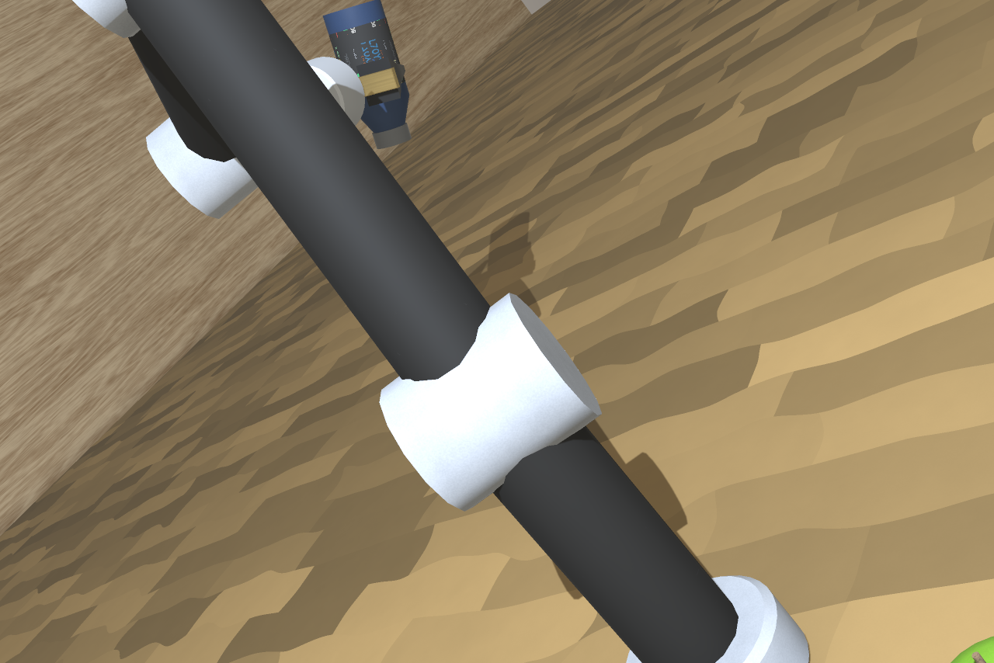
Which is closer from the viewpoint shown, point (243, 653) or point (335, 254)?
point (335, 254)

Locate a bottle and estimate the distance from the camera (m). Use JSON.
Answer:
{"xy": [366, 44], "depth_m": 0.825}

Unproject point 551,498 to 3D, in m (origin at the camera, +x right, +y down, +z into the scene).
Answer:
(0.023, 0.070, 0.445)

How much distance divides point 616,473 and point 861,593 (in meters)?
0.14

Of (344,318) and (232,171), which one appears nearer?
(232,171)

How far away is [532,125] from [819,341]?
1681 mm

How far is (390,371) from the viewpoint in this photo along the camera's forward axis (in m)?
1.43

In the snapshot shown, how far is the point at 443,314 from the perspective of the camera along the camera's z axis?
1.426ft

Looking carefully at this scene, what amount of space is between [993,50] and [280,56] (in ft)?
2.39

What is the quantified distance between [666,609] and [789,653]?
0.201 feet

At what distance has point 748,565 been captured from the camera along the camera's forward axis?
0.58 m

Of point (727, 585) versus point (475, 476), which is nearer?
point (475, 476)

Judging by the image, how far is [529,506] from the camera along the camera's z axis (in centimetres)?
45.0

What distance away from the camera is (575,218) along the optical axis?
142.5 centimetres

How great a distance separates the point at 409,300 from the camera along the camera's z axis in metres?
0.43

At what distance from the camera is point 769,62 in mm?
1409

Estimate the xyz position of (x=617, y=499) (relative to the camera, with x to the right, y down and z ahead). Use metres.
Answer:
(0.052, 0.072, 0.456)

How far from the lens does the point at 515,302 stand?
17.59 inches
